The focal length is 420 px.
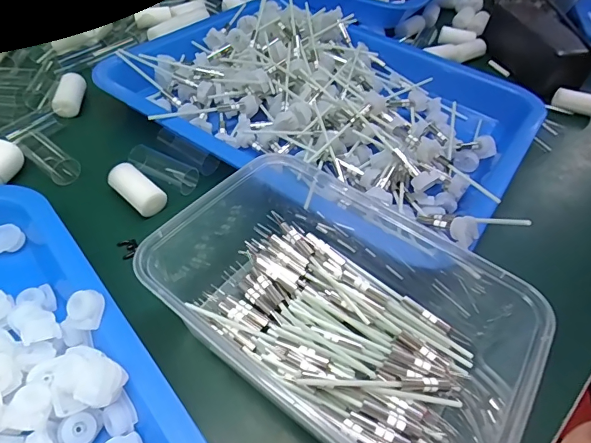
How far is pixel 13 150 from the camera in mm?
293

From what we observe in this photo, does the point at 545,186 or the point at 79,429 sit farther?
the point at 545,186

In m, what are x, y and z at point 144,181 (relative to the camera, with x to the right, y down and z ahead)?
(-0.103, -0.027, 0.285)

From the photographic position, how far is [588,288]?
28.9cm

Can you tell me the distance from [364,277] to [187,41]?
12.08 inches

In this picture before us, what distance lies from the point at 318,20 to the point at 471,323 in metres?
0.309

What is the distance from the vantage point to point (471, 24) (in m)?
0.548

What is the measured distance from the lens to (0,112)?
0.327m

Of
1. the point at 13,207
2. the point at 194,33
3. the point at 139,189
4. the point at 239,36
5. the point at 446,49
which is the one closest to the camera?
the point at 13,207

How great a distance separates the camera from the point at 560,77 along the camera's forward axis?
439 millimetres

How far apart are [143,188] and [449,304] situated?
0.208m

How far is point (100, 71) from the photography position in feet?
1.145

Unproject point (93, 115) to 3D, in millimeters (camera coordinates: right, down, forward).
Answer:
(-173, -90, 354)

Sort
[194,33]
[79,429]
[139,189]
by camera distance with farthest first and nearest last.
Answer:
[194,33] → [139,189] → [79,429]

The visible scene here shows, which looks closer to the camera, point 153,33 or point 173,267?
point 173,267

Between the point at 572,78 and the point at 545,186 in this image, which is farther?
the point at 572,78

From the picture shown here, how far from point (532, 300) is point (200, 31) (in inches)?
14.96

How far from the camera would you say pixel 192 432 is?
0.174 metres

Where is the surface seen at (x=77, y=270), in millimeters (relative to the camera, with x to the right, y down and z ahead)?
(-116, 26, 220)

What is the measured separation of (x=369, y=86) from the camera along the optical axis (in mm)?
400

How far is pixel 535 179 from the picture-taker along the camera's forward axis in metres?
0.353

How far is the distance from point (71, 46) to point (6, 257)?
250 millimetres

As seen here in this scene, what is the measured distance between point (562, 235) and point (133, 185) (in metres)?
0.311
